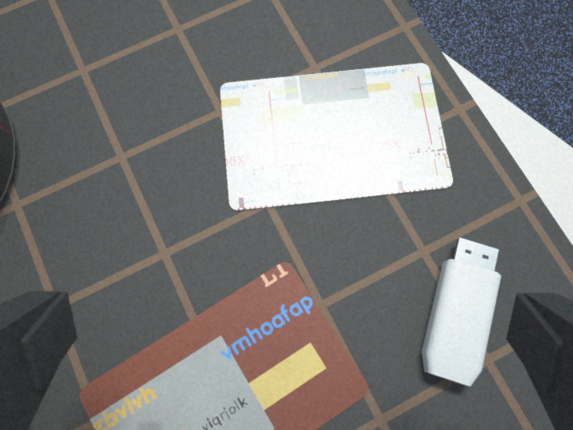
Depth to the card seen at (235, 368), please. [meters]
0.16 meters

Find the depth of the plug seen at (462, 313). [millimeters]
153 millimeters

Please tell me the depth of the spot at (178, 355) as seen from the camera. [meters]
0.16 meters

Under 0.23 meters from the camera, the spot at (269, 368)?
yep

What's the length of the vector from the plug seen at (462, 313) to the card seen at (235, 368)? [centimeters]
8 centimeters

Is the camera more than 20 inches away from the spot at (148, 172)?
nope

